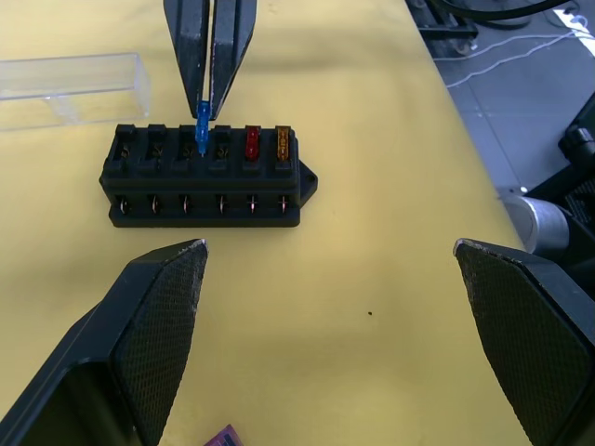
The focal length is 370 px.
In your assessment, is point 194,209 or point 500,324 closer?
point 500,324

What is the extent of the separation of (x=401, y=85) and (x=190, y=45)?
6.68 inches

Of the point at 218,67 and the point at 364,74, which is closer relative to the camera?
the point at 218,67

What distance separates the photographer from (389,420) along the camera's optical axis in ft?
0.452

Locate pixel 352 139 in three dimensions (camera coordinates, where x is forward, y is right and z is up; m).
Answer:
(0.223, 0.035, 0.051)

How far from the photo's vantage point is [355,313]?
162 mm

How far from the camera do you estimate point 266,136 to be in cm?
18.2

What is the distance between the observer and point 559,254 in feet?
1.211

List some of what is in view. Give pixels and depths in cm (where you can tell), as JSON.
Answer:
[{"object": "fuse box", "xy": [206, 177], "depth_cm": 16.6}, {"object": "clear cover", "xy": [71, 84]}]

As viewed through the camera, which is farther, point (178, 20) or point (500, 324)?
point (178, 20)

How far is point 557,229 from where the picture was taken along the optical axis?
0.368 metres

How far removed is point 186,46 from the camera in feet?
0.448

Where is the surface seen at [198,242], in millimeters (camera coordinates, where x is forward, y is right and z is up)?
(98, -26, -5)

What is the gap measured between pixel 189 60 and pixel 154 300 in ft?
0.340

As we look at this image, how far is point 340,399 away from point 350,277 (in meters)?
0.053

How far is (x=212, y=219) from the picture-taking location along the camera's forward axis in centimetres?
17.9

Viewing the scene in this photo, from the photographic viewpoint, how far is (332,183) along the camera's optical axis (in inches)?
8.07
